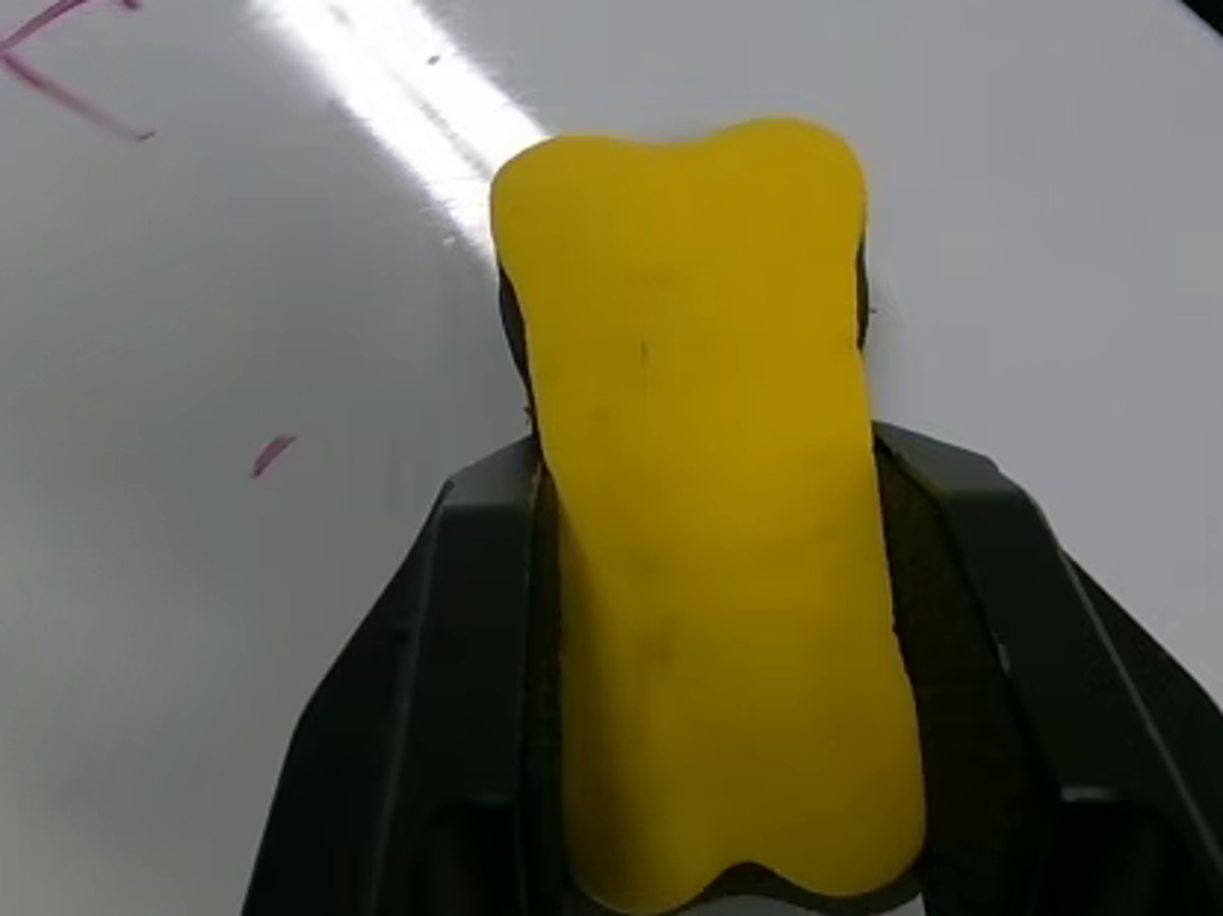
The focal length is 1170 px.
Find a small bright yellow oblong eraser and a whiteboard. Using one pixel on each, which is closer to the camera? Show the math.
Small bright yellow oblong eraser: at (683, 276), depth ≈ 9.7 cm
Whiteboard: at (1, 621), depth ≈ 12.3 cm
Compare the depths: 9.7 < 12.3
Closer: small bright yellow oblong eraser
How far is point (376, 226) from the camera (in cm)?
13.1
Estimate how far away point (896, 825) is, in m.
0.079
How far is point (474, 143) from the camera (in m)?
0.132
